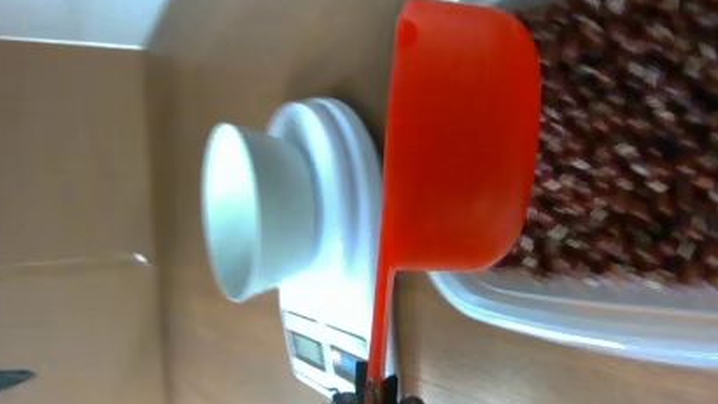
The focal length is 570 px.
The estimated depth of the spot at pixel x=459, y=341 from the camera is 313 mm.
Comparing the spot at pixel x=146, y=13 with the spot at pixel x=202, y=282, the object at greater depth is the spot at pixel x=146, y=13.
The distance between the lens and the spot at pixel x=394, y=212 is 99 mm.
